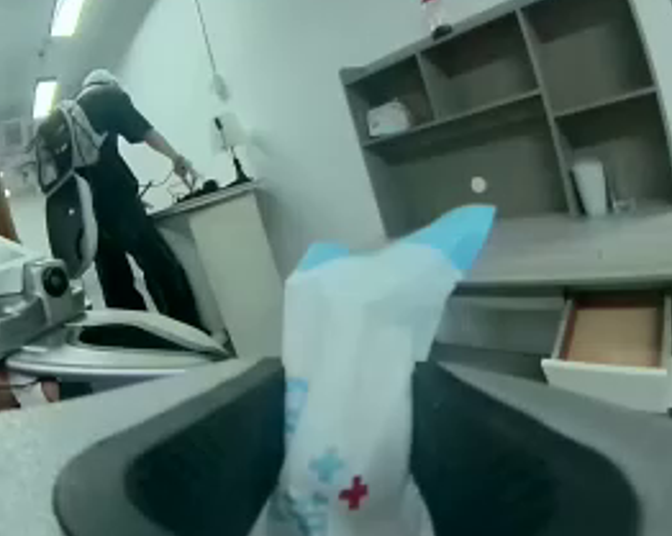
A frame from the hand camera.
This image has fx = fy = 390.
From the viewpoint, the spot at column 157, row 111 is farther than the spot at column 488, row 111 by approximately 1.46 meters.
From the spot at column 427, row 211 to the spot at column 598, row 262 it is 0.71 meters.
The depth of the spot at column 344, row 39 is 1.22 meters.
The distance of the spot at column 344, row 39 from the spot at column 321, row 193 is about 0.63 meters.
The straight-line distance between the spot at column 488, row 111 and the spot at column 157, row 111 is 2.34 meters.
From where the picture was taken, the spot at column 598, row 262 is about 0.63 meters away.
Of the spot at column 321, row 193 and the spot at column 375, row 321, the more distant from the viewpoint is the spot at column 321, row 193.
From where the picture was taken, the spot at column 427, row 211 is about 1.29 meters away.
